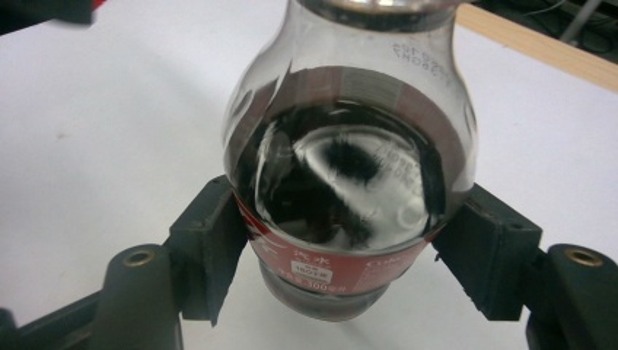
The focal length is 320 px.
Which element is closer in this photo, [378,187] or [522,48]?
[378,187]

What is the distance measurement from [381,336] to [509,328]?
3.11 inches

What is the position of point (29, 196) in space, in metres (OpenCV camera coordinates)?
(-0.216, 0.017, 0.244)

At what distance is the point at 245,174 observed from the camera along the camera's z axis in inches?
2.92

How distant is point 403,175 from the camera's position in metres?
0.07

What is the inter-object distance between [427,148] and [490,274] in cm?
3.6

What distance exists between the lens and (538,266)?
0.07 metres

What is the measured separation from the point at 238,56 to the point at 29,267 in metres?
0.26

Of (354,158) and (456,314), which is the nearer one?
(354,158)

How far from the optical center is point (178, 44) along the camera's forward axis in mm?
359

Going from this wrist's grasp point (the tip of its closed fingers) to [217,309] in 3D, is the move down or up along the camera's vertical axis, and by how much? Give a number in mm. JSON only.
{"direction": "down", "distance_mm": 27}

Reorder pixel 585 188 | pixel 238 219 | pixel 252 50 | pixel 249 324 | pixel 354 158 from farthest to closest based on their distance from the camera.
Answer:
1. pixel 252 50
2. pixel 585 188
3. pixel 249 324
4. pixel 238 219
5. pixel 354 158

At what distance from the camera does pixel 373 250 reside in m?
0.07

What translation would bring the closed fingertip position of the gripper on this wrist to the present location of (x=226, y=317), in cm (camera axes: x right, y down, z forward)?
(-5.9, 8.0, 8.0)

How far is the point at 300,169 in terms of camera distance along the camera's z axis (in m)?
0.07

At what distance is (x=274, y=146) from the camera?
7.1 cm

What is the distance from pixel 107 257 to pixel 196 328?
0.269 ft

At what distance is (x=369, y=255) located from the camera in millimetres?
70

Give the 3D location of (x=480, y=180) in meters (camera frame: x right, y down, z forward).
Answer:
(0.139, 0.004, 0.255)

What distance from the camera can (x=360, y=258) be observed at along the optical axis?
0.232ft

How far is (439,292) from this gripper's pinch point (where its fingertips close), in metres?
0.14

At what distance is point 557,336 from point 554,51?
424mm

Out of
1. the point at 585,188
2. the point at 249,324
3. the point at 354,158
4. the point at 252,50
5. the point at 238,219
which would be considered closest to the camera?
the point at 354,158

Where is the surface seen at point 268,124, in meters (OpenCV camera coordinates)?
(-0.009, -0.011, 0.071)

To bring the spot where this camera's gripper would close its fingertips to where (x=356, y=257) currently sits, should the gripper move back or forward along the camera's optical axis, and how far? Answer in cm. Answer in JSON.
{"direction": "back", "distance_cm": 4.2}

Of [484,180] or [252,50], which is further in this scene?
[252,50]

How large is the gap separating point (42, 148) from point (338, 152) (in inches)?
12.33
